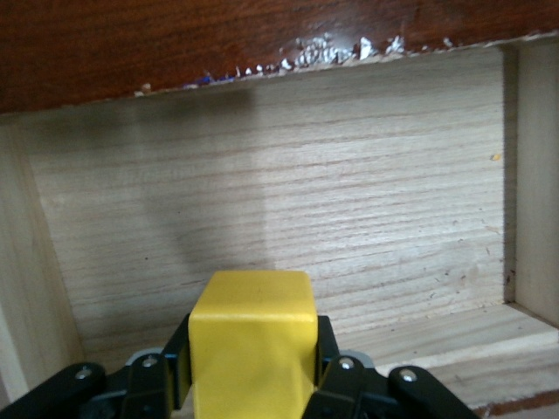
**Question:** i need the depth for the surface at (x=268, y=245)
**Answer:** 8.7 in.

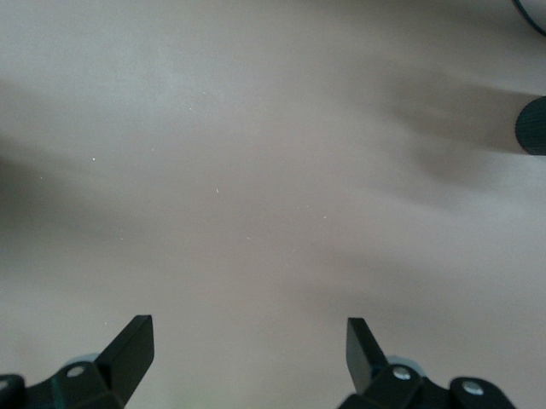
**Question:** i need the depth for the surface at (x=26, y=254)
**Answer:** 23.6 in.

